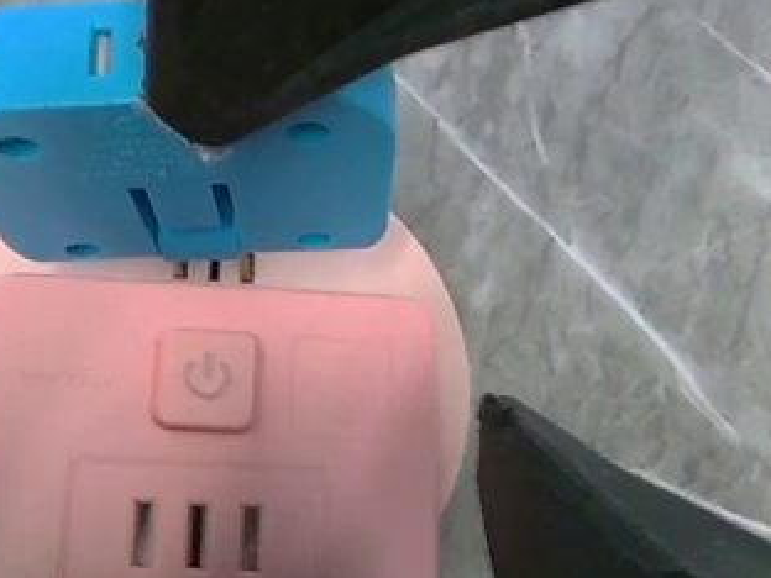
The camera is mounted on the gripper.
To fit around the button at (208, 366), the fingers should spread 1.2 centimetres.
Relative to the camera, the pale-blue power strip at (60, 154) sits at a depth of 13.0 centimetres.
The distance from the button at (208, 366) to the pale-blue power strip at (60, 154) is 3.6 centimetres.
